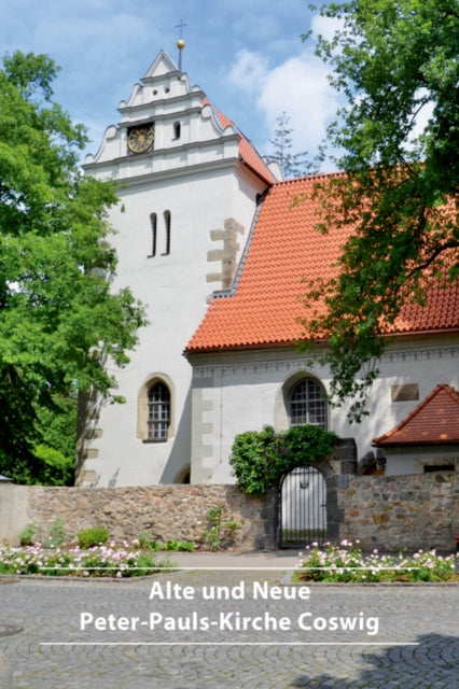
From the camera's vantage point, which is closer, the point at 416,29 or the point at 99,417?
the point at 416,29

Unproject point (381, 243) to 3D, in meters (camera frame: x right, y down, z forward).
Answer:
(3.22, -2.13, 16.69)

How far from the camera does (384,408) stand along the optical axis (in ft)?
68.2

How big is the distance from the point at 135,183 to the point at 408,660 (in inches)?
860

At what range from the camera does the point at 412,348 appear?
68.0 feet

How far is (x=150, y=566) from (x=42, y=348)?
8082 mm

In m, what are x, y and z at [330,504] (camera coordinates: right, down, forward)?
(2.29, 3.63, 17.95)

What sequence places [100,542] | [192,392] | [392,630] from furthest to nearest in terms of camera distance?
[192,392], [100,542], [392,630]

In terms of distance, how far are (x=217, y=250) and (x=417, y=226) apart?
8.93m

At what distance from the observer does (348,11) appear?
17.5m

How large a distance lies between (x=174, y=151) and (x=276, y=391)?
30.0 feet

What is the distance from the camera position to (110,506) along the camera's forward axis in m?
20.2

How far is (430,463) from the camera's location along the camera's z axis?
1811 centimetres

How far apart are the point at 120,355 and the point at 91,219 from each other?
432 centimetres

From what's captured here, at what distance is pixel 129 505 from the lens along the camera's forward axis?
19953mm

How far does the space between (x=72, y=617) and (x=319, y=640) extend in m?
3.05

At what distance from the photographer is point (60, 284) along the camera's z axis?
20.4 metres

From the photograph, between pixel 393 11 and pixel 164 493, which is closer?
pixel 393 11

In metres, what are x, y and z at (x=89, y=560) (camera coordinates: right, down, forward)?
(-2.36, 3.65, 13.35)

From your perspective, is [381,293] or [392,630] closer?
[392,630]

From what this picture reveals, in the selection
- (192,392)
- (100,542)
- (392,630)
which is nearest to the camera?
(392,630)

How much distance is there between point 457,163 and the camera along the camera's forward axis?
47.8 feet

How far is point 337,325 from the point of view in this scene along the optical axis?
58.4 feet
